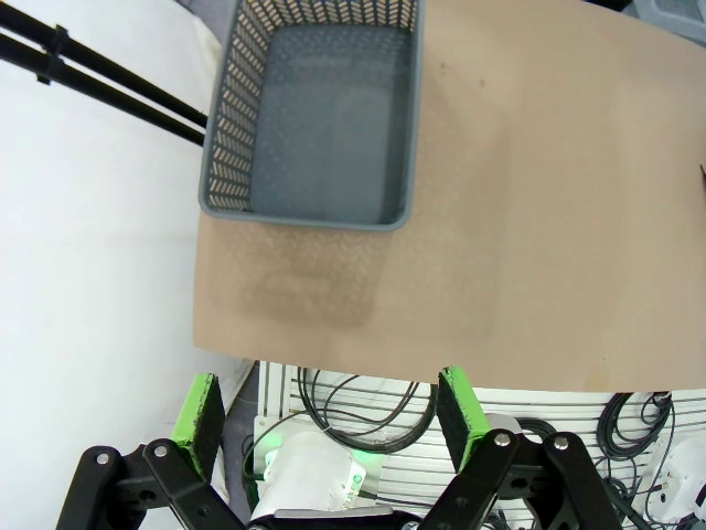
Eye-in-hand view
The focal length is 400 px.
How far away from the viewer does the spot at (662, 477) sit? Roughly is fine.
57 centimeters.
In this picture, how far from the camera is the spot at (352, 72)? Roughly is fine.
50 centimeters.
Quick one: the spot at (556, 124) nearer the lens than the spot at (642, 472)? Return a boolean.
True
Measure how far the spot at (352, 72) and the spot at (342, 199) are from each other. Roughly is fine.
18 centimeters.
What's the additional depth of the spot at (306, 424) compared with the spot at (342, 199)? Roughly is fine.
16 centimeters.
